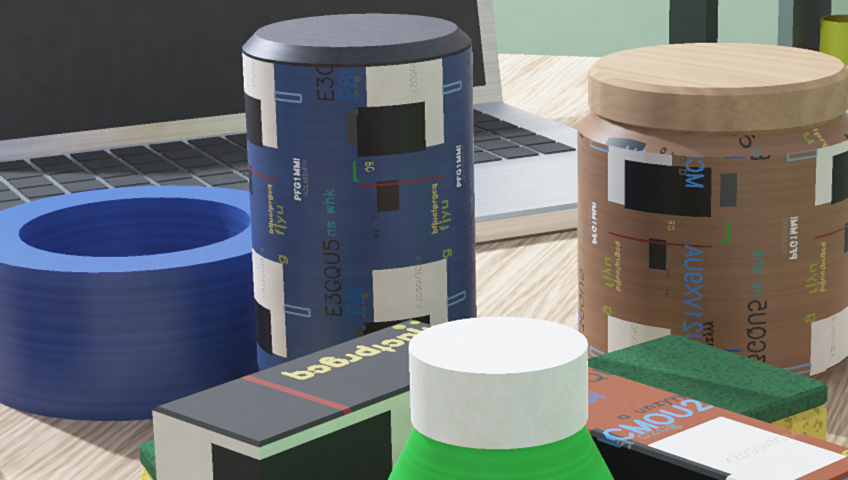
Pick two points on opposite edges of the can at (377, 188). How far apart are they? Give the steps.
Real size ≈ 6.4 cm
Edges: (250, 195), (474, 184)
Apparent size = sqrt((474 - 250)^2 + (195 - 184)^2) = 224 px
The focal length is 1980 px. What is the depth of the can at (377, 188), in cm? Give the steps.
Distance = focal length * real size / apparent size = 1980 * 6.4 / 224 = 56.6 cm
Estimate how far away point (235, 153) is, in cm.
91.2
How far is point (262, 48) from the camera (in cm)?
55.4
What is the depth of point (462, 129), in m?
0.563
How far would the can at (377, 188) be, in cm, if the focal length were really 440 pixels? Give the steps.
Distance = focal length * real size / apparent size = 440 * 6.4 / 224 = 12.6 cm
